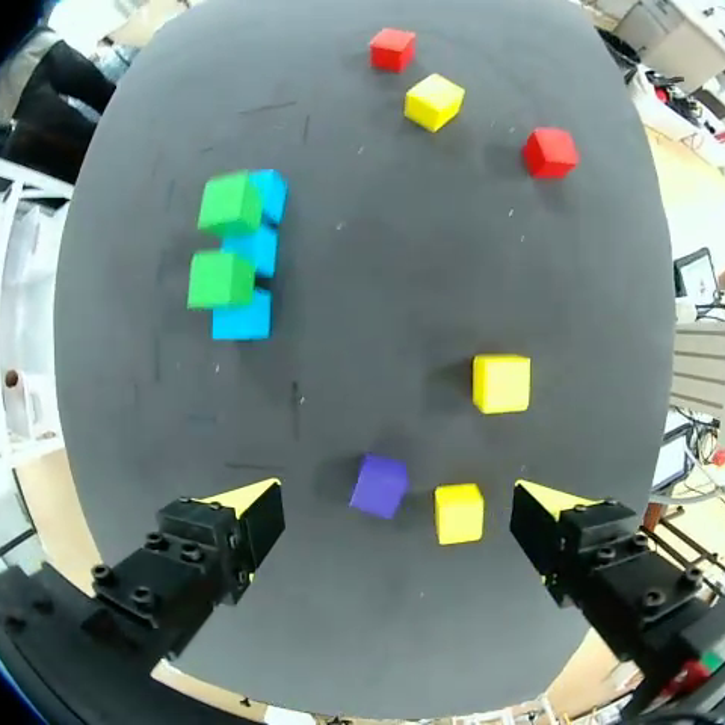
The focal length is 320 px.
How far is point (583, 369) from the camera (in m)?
0.215
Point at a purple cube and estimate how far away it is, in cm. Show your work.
Position in the image: (381, 484)
Edge pixels: (358, 479), (406, 494)
Apparent span = √((406 - 358)² + (494 - 479)²) = 50 px
Physical span ≈ 3.2 cm
Depth = focal length · physical span / apparent span = 320 · 3.2 / 50 = 20.5 cm
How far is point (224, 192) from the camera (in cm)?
14.4
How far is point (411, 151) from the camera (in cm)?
19.9
